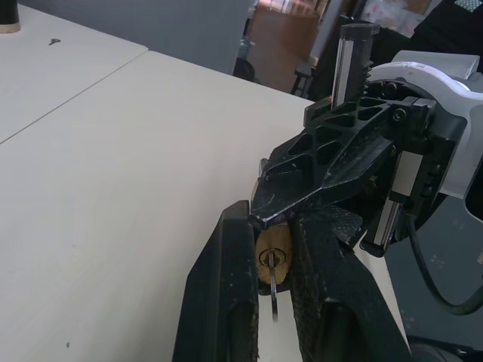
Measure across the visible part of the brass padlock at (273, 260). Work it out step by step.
Physical size ≈ 1.6 cm
Edges: (273, 225), (273, 284)
Size in pixels = 284 - 225 = 59 px
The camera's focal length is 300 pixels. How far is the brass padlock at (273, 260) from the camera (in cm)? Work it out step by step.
Depth = focal length × physical size / size in pixels = 300 × 1.6 / 59 = 8.1 cm
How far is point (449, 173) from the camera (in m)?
0.121
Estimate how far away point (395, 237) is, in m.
0.134
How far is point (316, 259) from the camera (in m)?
0.065
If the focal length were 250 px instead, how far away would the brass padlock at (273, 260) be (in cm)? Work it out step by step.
Depth = focal length × physical size / size in pixels = 250 × 1.6 / 59 = 6.8 cm
